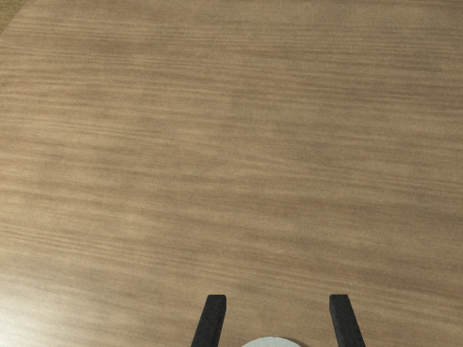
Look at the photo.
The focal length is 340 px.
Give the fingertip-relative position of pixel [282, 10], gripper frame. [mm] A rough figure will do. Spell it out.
seven millimetres right, two hundred fourteen millimetres up, three hundred fifty millimetres forward
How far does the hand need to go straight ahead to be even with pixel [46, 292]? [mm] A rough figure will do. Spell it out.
one hundred twenty-six millimetres
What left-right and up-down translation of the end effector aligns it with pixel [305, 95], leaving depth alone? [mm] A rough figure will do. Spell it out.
thirty-three millimetres right, one hundred millimetres up
